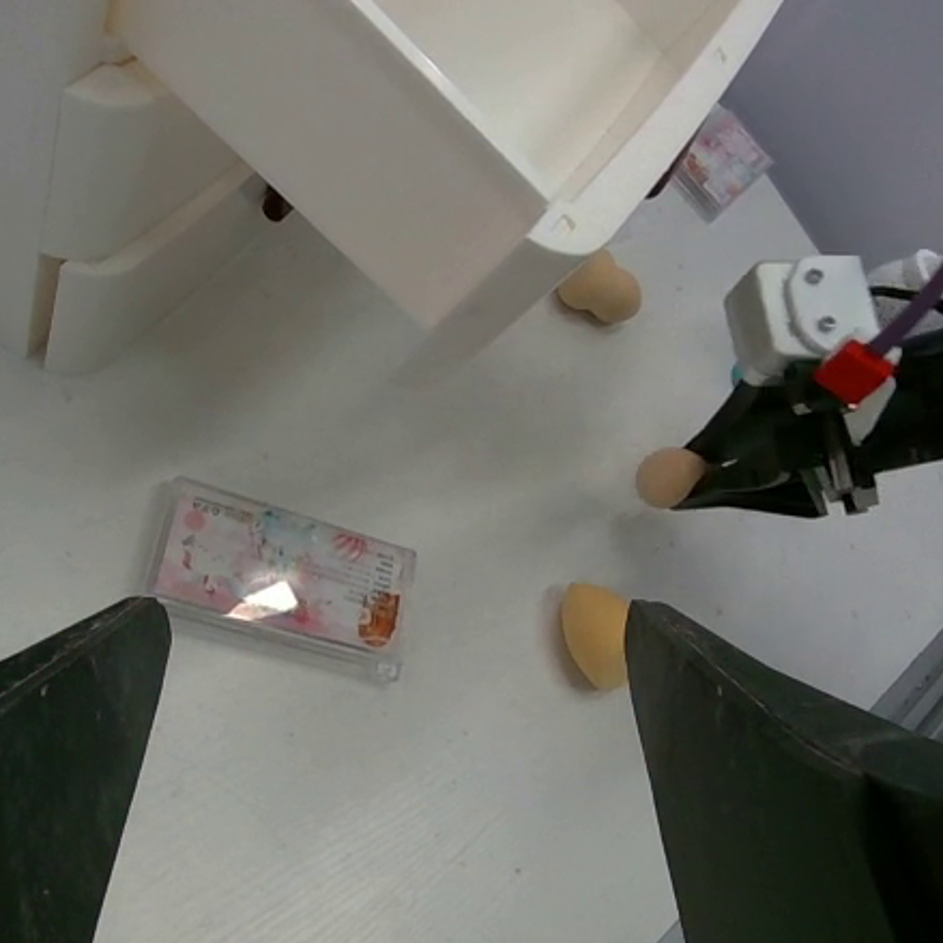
how far the tan egg-shaped sponge at pixel <593, 611> from gripper fingers
In m, please. Tell me briefly.
0.29 m, roughly.
